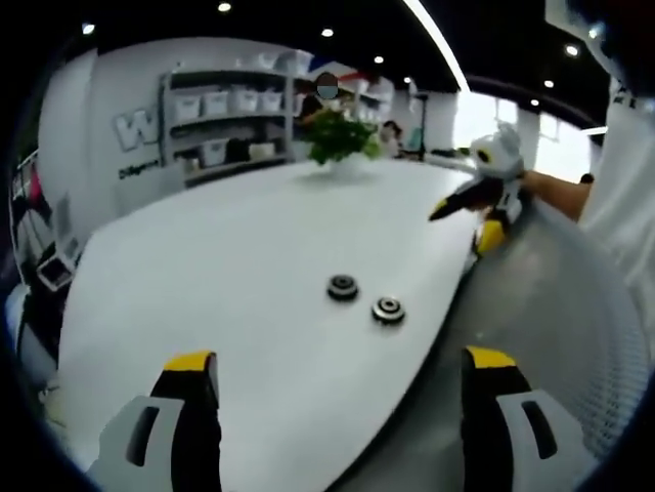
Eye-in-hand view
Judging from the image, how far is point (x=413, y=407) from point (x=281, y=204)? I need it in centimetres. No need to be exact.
~61 centimetres

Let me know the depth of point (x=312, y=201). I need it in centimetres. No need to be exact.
~66 centimetres

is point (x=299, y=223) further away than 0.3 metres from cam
Yep

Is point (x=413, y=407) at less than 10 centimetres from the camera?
Nope

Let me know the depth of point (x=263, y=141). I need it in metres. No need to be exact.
~2.64 metres

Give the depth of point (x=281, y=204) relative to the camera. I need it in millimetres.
~637 millimetres

